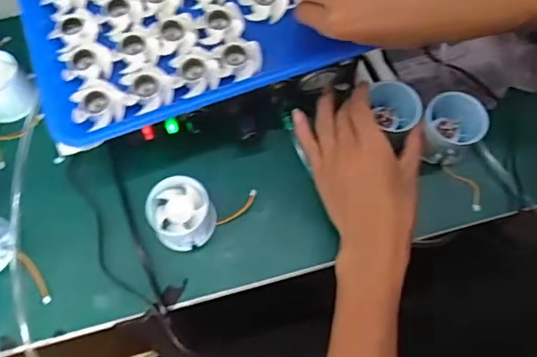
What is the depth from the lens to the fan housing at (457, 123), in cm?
48.0
